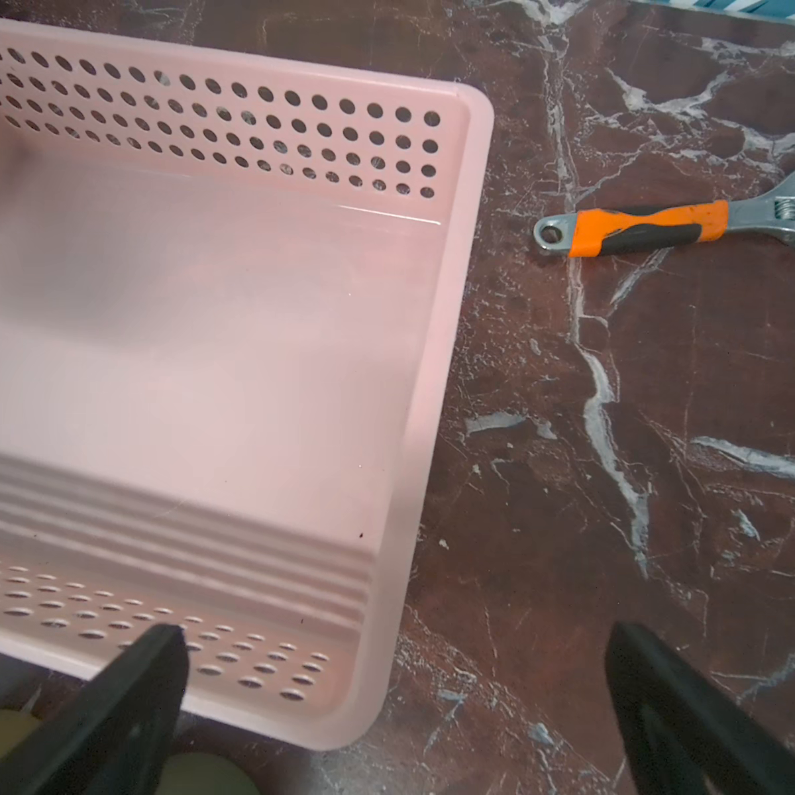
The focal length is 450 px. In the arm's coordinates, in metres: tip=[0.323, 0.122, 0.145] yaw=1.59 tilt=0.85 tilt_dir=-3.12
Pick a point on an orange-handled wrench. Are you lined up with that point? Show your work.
Orange-handled wrench: at (690, 224)
Spot straight below the gripper: (397, 627)
Gap right in the picture ≈ 0.176 m
Gap up in the picture ≈ 0.201 m
Picture right, in the arm's axes = (cos(yaw), sin(yaw)) = (cos(1.59), sin(1.59)) = (-0.019, 1.000)
Picture up, in the arm's axes = (-sin(yaw), cos(yaw)) = (-1.000, -0.019)
Move = gap right * picture right + gap up * picture up = 0.176 * (-0.019, 1.000) + 0.201 * (-1.000, -0.019) = (-0.204, 0.172) m
Goal = tip + move = (0.323, 0.122) + (-0.204, 0.172) = (0.119, 0.294) m
Distance to move = sqrt((-0.204)^2 + 0.172^2) = 0.267 m
Lined up (within 0.02 m)? 0.267 >= 0.02, so no
